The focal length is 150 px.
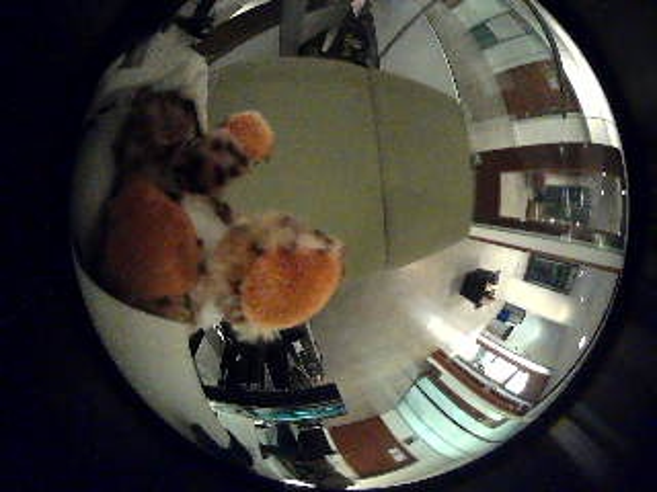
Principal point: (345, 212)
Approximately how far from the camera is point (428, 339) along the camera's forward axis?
140.5cm

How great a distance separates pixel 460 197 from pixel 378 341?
4.648 ft

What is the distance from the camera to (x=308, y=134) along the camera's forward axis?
1.258 ft

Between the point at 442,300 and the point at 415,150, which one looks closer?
the point at 415,150

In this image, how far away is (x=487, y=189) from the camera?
4.177 ft

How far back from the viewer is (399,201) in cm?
49.8

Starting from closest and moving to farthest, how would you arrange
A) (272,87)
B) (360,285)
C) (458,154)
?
(272,87) < (458,154) < (360,285)

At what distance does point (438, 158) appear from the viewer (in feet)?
1.815

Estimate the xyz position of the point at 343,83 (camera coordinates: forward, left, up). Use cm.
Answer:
(40.3, 1.5, 40.1)

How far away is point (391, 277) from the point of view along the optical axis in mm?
1107

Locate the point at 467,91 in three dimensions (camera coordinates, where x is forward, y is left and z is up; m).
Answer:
(1.203, -1.396, 1.393)

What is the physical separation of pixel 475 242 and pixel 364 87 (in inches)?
76.96

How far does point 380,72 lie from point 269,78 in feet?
1.274

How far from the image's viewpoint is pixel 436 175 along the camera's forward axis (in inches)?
21.77

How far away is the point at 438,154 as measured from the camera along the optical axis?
55.1cm

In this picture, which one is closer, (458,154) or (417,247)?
(417,247)

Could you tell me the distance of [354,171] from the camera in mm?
435

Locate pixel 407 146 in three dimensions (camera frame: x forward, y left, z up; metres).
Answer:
(0.495, -0.205, 0.219)

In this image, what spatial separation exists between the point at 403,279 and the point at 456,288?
0.931m

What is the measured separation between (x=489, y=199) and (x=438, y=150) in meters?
1.328

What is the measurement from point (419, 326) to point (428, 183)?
1636 millimetres

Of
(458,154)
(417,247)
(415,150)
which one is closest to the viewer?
(415,150)

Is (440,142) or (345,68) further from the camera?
(440,142)
